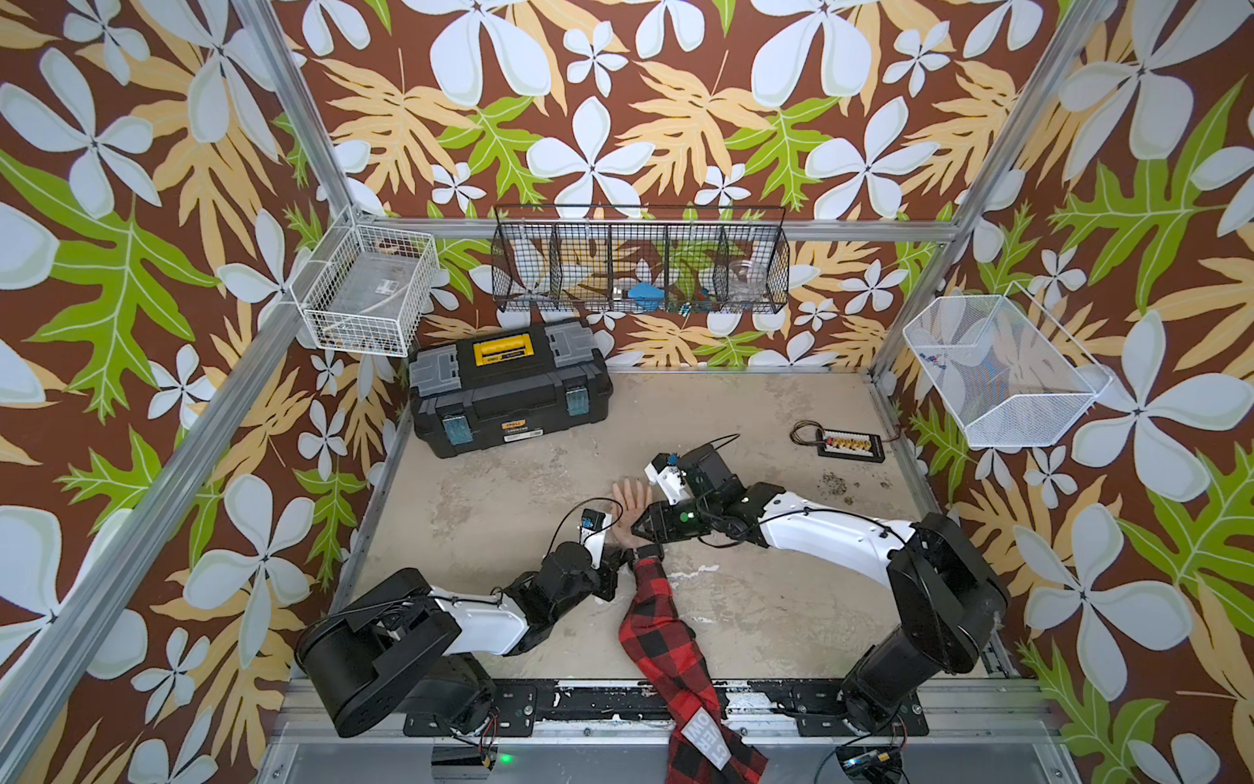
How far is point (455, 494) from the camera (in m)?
1.004
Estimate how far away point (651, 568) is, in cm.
83.8
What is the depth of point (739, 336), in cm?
119.4
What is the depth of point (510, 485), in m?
1.025
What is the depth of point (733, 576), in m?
0.897
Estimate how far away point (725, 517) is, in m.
0.673
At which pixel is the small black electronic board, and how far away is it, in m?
(840, 443), 1.067 m
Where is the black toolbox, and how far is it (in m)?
(489, 387), 0.966 m
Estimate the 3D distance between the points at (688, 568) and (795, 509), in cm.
35.9
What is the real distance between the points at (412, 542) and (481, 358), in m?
0.391
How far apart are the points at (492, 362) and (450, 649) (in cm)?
61.9
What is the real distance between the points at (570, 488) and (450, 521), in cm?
24.9
